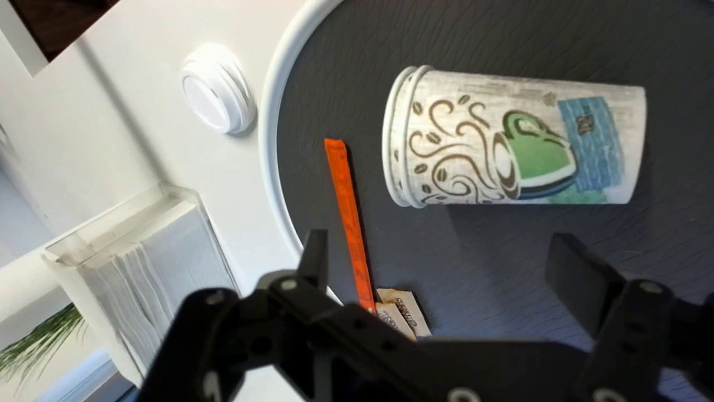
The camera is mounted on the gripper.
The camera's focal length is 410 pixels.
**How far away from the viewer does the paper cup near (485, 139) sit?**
About 8.1 inches.

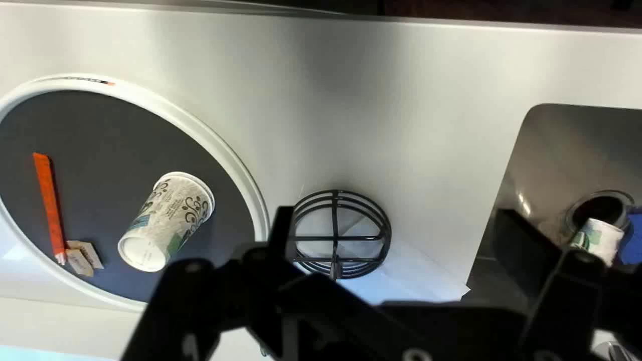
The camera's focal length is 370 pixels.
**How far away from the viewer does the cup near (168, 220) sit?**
About 18.6 inches.

